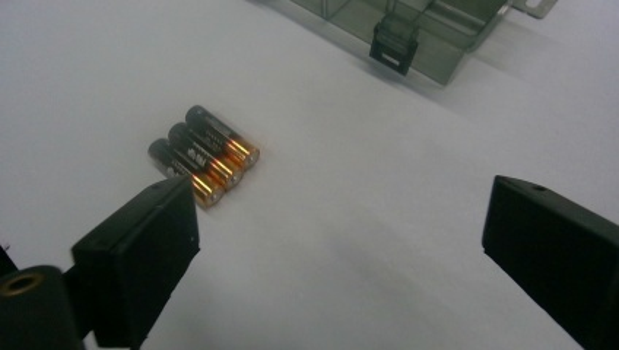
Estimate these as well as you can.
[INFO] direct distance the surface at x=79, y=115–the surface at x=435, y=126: 226 millimetres
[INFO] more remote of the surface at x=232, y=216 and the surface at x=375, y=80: The surface at x=375, y=80
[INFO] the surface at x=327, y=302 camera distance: 153 millimetres
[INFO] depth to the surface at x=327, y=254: 162 millimetres
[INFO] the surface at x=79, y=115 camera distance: 206 millimetres
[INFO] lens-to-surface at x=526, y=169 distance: 173 millimetres
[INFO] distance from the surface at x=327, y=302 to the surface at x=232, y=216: 67 millimetres
